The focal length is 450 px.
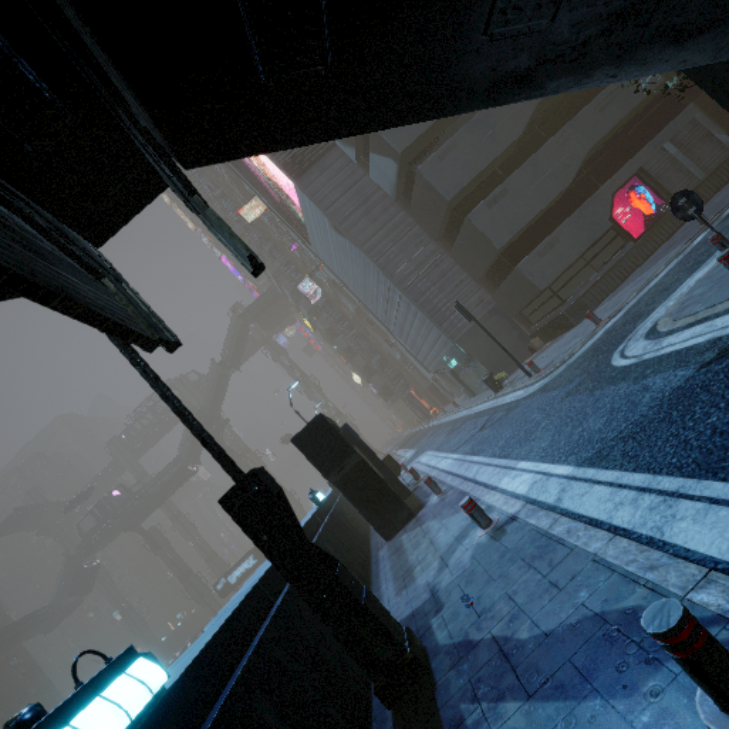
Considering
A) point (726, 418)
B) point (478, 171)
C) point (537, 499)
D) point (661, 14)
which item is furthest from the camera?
point (478, 171)

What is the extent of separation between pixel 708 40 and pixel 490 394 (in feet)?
62.3

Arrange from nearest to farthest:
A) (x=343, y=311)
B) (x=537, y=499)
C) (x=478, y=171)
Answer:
(x=537, y=499) → (x=478, y=171) → (x=343, y=311)

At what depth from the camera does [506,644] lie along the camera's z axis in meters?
4.23

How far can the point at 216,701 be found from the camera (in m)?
3.38

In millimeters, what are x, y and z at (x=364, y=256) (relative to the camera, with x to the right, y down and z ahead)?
(-38, -5622, 24538)

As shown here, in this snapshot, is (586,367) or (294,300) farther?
(294,300)

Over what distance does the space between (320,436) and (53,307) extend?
894 cm

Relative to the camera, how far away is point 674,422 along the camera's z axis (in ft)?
18.1

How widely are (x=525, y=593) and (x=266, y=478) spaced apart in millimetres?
3199

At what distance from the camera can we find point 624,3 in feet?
12.0

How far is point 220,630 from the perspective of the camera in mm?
4170

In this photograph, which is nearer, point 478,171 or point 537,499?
point 537,499

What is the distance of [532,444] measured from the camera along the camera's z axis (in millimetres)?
9500

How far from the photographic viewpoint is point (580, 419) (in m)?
8.39

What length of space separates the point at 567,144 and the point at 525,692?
22.0m

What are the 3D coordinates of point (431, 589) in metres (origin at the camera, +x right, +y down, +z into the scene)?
(1.04, 3.53, 6.91)

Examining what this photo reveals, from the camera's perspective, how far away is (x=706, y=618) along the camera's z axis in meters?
2.88

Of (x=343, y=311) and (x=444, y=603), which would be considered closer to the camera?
(x=444, y=603)

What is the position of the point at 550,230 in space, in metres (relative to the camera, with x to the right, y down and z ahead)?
(8.34, -5.93, 21.22)

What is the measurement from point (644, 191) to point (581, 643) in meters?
21.5

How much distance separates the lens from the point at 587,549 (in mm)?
4563

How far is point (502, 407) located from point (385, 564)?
27.6ft
